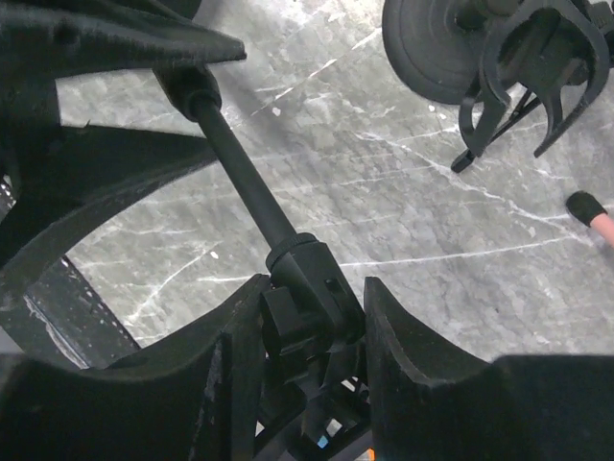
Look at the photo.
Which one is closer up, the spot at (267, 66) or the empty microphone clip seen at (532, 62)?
the empty microphone clip seen at (532, 62)
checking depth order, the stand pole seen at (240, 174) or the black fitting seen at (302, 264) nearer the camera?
the black fitting
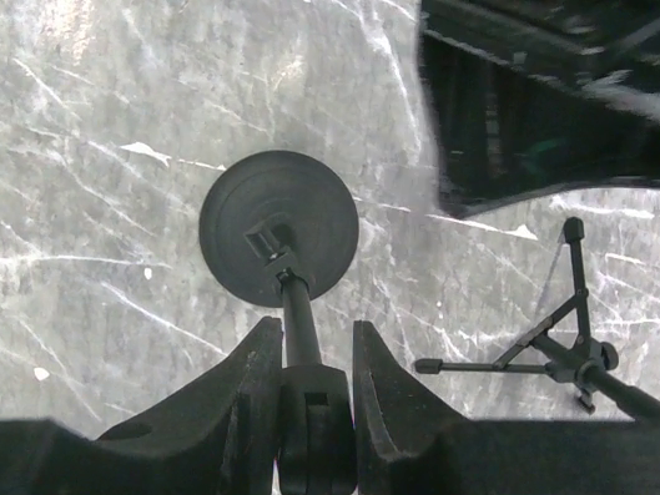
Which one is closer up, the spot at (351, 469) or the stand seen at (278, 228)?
the spot at (351, 469)
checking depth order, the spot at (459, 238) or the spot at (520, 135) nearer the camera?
the spot at (520, 135)
